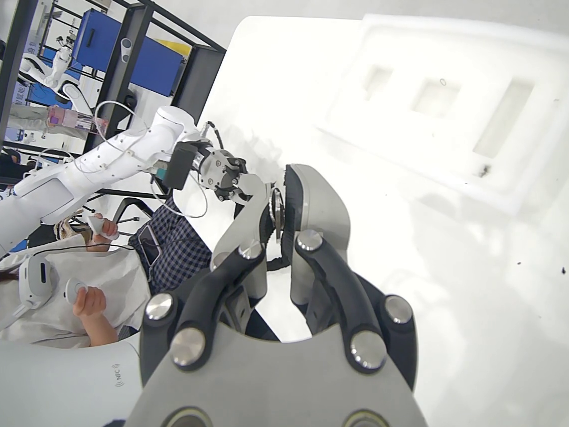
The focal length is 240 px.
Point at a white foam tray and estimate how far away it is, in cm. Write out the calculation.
Location: (467, 104)
Edge pixels: (421, 174), (488, 23)
Size in the image = sqrt((488 - 421)^2 + (174 - 23)^2) = 165 px
Actual size ≈ 20.4 cm
Depth = focal length * actual size / size in the image = 240 * 20.4 / 165 = 29.7 cm
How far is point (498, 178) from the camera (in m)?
0.259
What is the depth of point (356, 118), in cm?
38.1
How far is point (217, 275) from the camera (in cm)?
7.3
